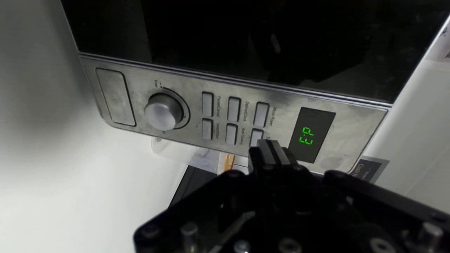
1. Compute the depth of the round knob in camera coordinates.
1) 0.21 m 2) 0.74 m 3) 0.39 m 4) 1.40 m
1
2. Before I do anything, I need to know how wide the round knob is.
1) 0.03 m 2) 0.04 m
1
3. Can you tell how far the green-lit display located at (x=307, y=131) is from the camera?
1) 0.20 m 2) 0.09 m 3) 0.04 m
1
